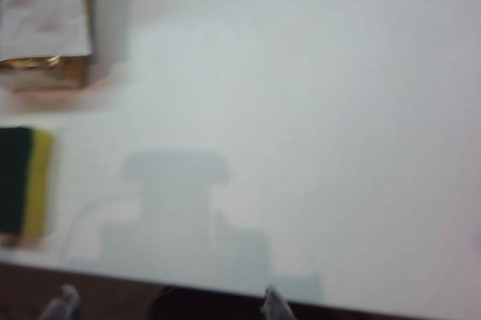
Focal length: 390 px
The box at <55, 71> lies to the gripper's left.
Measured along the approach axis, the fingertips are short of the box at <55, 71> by 26.4 centimetres.
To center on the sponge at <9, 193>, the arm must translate left.
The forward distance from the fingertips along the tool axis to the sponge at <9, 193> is 21.8 centimetres.
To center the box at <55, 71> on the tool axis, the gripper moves 13.4 centimetres left and 4.7 centimetres down.
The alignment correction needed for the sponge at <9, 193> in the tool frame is 18.1 centimetres left and 14.9 centimetres down.
